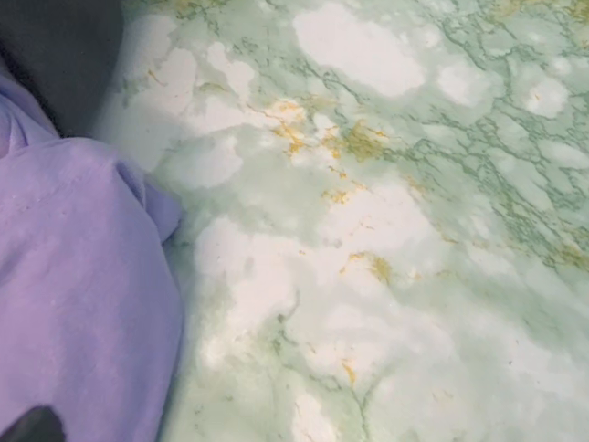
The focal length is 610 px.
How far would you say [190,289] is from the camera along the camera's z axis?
11.84 inches

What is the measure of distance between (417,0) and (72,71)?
182 millimetres

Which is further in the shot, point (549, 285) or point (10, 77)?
point (10, 77)

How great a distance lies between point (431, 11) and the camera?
12.44 inches

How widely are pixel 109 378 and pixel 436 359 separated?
0.422ft

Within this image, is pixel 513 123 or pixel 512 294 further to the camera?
pixel 513 123

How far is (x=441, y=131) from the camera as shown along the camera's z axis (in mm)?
292

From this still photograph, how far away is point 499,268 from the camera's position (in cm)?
26.3

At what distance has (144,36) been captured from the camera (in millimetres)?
365

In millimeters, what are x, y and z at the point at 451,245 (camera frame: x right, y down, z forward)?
(71, 9, 273)

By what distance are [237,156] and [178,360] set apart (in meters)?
0.09

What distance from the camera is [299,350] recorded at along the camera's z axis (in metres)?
0.28

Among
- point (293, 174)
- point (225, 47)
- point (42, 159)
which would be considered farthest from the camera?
point (225, 47)

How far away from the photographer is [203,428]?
10.96 inches

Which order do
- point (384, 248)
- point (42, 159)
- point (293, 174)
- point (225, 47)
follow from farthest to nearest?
point (225, 47) > point (293, 174) > point (384, 248) > point (42, 159)

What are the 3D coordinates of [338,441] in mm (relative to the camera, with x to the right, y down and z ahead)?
(19, 78, 261)

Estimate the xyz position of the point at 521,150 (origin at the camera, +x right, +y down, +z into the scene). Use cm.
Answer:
(10.7, -3.1, 27.7)

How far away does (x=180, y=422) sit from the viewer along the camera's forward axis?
0.924 ft

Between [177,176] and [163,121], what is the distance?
34mm

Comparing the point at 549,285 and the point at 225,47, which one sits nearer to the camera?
the point at 549,285

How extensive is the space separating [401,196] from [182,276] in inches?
4.26

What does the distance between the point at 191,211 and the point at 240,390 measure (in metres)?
0.08

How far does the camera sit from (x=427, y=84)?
0.30 meters
